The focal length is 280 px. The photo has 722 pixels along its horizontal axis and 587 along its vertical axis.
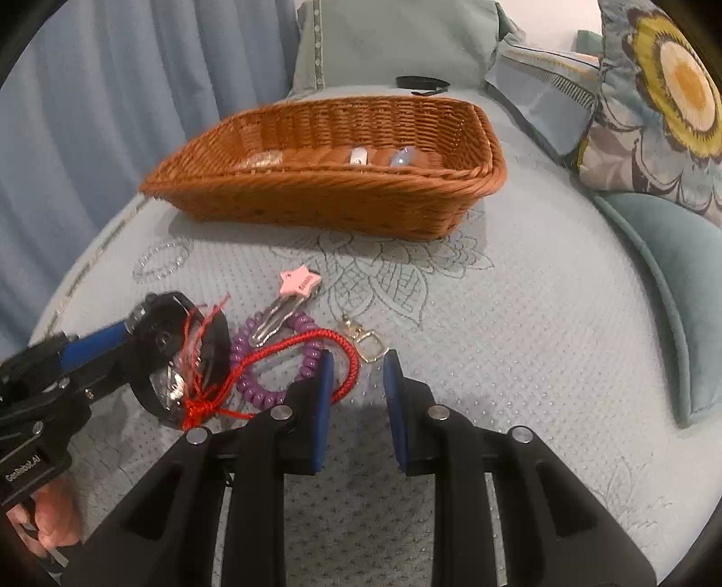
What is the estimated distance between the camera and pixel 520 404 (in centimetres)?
11.0

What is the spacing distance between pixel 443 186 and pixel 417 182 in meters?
0.012

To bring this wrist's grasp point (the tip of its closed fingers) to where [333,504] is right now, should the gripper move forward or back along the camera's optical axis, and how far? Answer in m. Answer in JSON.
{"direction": "back", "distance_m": 0.040}

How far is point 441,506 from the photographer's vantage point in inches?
1.86

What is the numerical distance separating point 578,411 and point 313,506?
13.8 cm

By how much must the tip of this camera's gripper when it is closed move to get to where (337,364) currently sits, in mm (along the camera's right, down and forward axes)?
(-12, -3, 0)

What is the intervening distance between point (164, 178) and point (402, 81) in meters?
0.854

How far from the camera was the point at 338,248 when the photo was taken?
18.3 cm

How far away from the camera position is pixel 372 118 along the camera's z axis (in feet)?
0.819

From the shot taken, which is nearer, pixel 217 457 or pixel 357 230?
pixel 217 457

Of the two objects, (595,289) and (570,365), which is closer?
(570,365)

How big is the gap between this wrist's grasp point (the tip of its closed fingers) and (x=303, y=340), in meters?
0.031

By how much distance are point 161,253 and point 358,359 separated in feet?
0.699

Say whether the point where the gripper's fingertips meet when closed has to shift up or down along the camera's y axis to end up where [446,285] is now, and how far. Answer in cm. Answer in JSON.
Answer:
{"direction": "up", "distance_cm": 4.1}

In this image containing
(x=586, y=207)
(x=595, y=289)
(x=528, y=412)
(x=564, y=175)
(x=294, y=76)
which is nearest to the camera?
(x=528, y=412)

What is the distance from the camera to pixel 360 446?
10.5 cm

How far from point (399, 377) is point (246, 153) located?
0.323 metres

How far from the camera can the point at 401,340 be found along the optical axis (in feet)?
0.449

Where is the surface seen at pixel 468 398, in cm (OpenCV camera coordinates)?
(5.0, 4.9, 11.5)

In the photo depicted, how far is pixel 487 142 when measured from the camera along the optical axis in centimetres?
14.1

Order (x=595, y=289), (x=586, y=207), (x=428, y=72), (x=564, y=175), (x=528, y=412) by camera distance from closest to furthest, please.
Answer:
(x=528, y=412) → (x=595, y=289) → (x=586, y=207) → (x=564, y=175) → (x=428, y=72)

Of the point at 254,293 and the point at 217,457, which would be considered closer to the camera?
the point at 217,457

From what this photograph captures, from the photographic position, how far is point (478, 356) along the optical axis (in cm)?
12.8

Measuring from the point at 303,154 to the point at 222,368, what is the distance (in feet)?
0.789

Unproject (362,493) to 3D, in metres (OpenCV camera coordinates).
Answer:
(0.001, 0.081, 0.092)

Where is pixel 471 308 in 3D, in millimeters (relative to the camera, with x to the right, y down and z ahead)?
(63, 8, 147)

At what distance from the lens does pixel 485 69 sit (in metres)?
0.669
